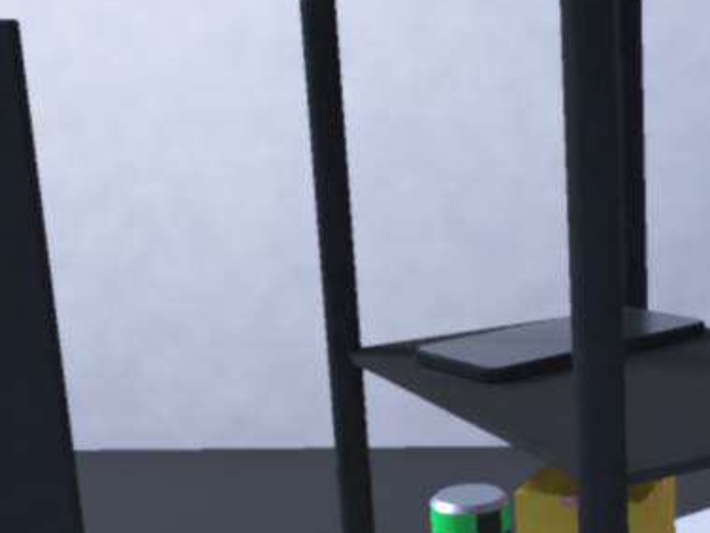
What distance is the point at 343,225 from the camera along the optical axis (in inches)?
28.25

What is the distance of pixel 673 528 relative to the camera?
0.70 metres

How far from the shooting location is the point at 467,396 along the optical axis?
61.6 centimetres

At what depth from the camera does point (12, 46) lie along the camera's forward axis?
0.54 metres
